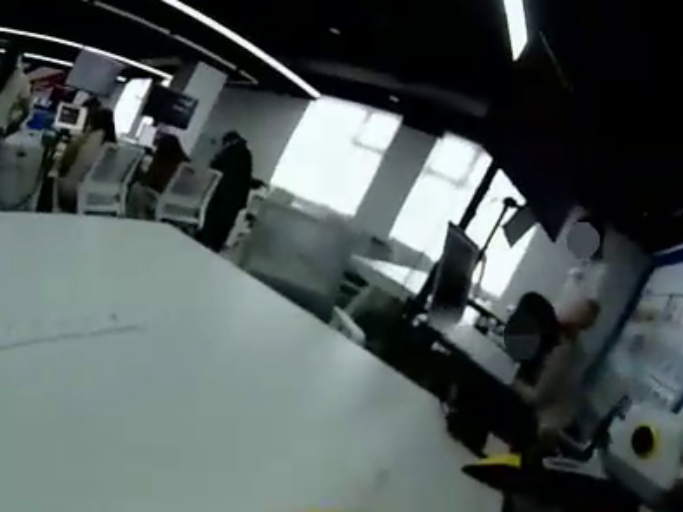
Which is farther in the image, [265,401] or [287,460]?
[265,401]

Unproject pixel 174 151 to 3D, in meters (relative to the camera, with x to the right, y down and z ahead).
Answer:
(-1.416, -0.975, 2.897)

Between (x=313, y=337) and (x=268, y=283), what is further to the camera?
(x=268, y=283)

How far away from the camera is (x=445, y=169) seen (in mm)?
4792

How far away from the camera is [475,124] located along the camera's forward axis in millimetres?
4326

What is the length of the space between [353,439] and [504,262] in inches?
166.68

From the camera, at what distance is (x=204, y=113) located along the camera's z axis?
5.82 m

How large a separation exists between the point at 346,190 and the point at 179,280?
4.71 m

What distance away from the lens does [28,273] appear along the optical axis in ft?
1.48

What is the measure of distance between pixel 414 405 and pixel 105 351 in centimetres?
52.7

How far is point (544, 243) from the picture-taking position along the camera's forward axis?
4041mm

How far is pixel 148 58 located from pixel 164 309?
23.552 feet

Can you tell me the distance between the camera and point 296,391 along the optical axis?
1.644 feet

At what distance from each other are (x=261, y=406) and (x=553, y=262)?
14.521ft

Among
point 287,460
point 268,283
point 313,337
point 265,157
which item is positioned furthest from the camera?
point 265,157

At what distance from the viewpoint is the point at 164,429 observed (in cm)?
31.1

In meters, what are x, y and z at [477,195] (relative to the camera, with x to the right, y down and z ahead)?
(0.360, -0.177, 0.942)

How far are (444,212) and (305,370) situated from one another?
176.62 inches

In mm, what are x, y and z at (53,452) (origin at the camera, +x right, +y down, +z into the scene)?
(-253, 149, 210)

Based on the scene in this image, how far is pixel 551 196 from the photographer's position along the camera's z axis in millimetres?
923

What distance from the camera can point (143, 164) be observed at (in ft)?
9.88

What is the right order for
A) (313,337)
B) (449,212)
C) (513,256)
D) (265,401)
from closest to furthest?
1. (265,401)
2. (313,337)
3. (513,256)
4. (449,212)
